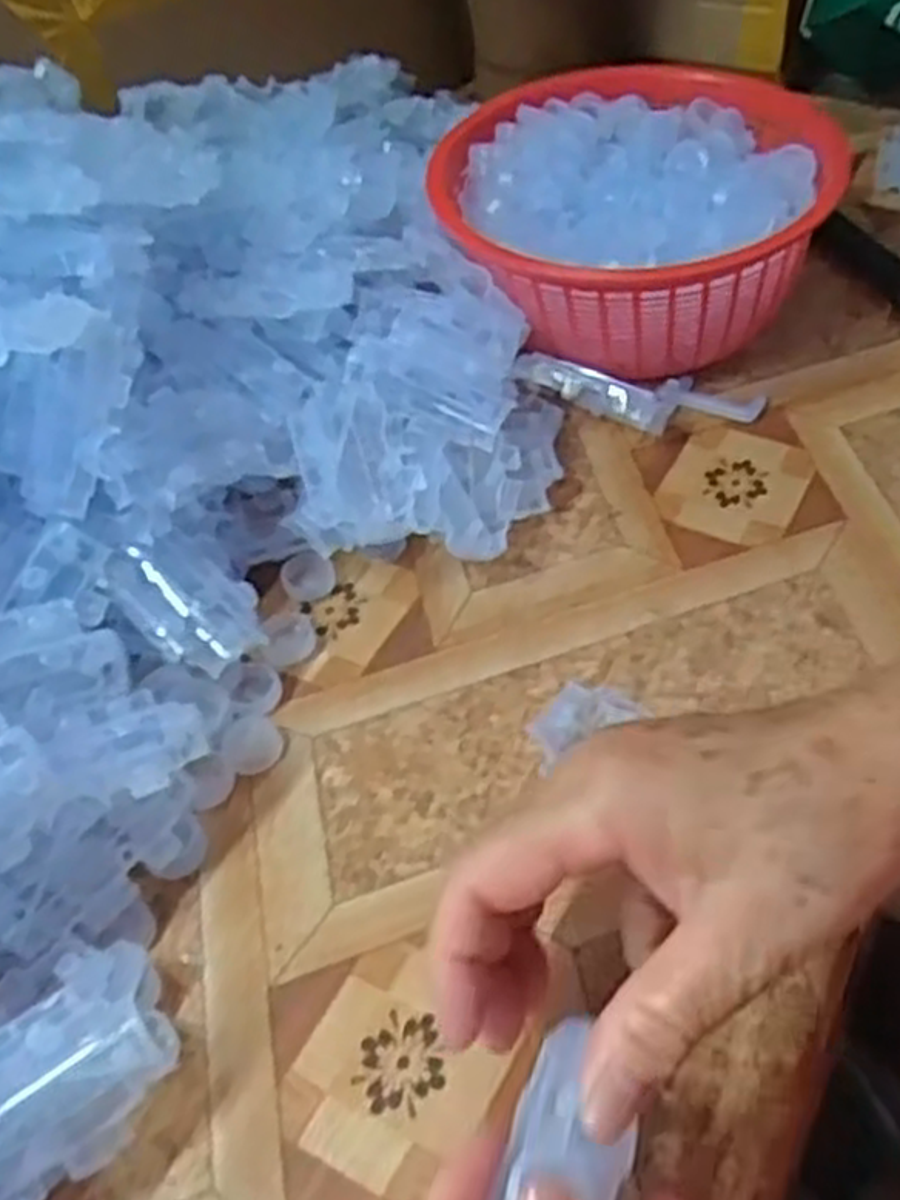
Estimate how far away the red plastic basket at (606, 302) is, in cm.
57.1
